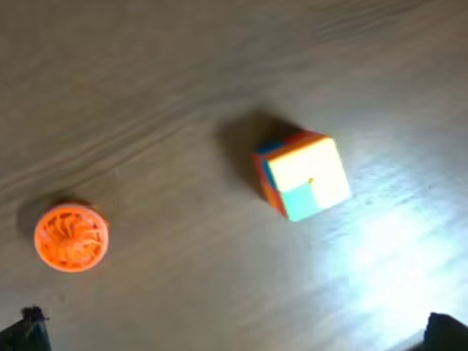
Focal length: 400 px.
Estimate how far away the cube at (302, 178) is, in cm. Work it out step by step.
True size ~ 6.0 cm
Opposite edges: (288, 139), (316, 213)
Size in pixels = sqrt((316 - 288)**2 + (213 - 139)**2) = 79 px
Depth = focal length * true size / size in pixels = 400 * 6.0 / 79 = 30.4 cm
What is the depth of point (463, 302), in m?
0.413
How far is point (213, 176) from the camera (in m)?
0.328
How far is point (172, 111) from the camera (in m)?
0.309
